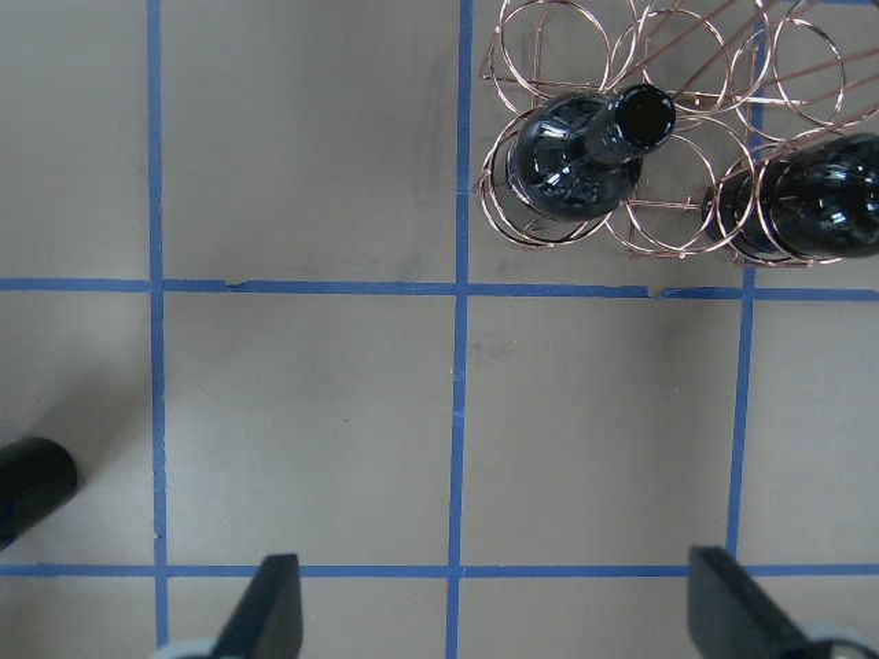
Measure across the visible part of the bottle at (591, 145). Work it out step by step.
True size ≈ 6.6 cm
Opposite edges: (537, 111), (639, 176)
Size in the image = √((639 − 537)² + (176 − 111)²) = 121 px
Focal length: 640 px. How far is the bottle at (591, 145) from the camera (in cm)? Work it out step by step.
Depth = focal length × true size ÷ size in the image = 640 × 6.6 ÷ 121 = 34.9 cm
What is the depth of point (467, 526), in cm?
53.8
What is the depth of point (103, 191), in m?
0.501
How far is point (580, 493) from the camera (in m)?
0.539
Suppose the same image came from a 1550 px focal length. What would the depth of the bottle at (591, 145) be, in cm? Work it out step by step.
Depth = focal length × true size ÷ size in the image = 1550 × 6.6 ÷ 121 = 84.5 cm
